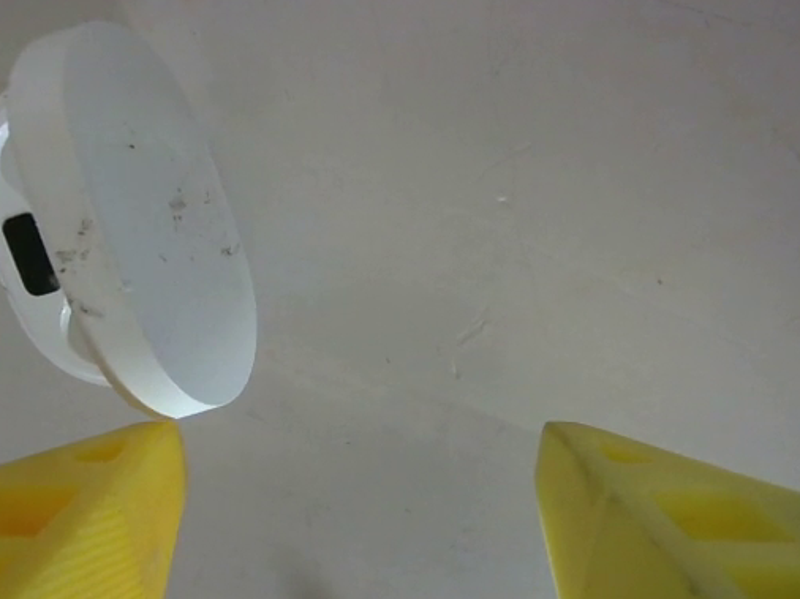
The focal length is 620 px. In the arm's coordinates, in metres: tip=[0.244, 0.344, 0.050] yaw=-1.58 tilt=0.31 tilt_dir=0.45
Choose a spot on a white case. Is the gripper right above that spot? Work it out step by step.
White case: pixel (29, 256)
Going straight down, the gripper lands at: (385, 363)
Gap right in the image ≈ -0.065 m
Gap up in the image ≈ 0.024 m
Image right, in the arm's axes = (cos(yaw), sin(yaw)) = (cos(-1.58), sin(-1.58)) = (-0.009, -1.000)
Image up, in the arm's axes = (-sin(yaw), cos(yaw)) = (1.000, -0.009)
Move = gap right * image right + gap up * image up = -0.065 * (-0.009, -1.000) + 0.024 * (1.000, -0.009) = (0.025, 0.065) m
Goal = tip + move = (0.244, 0.344) + (0.025, 0.065) = (0.269, 0.409) m
Length of the move = sqrt(0.025^2 + 0.065^2) = 0.070 m
Lined up (within 0.02 m)? 0.070 >= 0.02, so no
